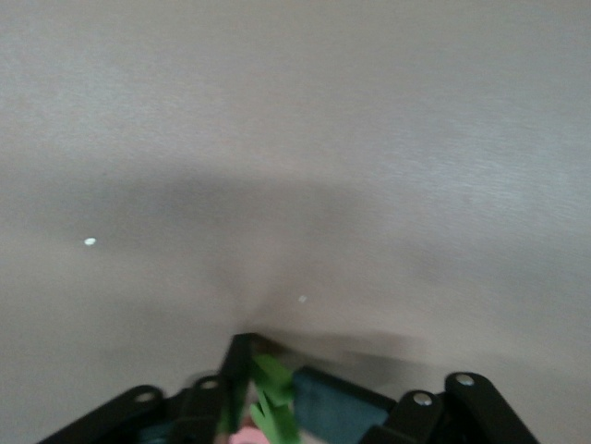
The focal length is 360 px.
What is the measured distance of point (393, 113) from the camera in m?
0.145

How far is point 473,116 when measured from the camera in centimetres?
14.2

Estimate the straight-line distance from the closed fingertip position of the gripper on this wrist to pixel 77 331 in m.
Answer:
0.093

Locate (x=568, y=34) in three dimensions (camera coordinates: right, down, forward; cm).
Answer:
(10.4, -7.3, 13.7)

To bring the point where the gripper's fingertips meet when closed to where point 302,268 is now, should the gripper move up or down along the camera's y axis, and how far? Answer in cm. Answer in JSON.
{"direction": "up", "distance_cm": 4.0}

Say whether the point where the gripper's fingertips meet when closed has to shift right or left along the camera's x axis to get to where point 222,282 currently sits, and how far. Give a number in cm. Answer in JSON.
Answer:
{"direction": "left", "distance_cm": 2.2}

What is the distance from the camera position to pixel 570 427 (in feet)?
0.490

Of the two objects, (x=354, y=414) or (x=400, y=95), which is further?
(x=400, y=95)

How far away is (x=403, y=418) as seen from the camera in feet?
0.319

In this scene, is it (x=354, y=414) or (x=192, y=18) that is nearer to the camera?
(x=354, y=414)

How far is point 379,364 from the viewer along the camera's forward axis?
15.4 centimetres

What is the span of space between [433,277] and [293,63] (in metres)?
0.106

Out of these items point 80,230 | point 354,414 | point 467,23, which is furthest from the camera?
point 80,230

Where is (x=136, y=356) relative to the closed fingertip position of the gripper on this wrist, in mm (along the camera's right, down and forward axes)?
(-64, 2, 1)

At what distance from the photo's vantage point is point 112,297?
163mm

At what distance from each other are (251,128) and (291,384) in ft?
0.339

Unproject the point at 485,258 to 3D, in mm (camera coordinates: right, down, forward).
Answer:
(77, 14, 147)

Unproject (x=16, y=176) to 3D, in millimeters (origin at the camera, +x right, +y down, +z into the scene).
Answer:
(-129, -22, 163)

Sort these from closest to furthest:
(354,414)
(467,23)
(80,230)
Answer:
(354,414)
(467,23)
(80,230)

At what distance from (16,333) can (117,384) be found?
55 millimetres

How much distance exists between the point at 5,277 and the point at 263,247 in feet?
0.411

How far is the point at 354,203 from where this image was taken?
150 millimetres

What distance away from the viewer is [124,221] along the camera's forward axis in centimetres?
16.0

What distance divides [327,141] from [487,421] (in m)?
0.109

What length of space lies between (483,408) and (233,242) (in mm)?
107

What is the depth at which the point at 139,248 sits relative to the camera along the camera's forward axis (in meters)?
0.160

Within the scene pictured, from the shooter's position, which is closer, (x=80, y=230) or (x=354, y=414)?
(x=354, y=414)
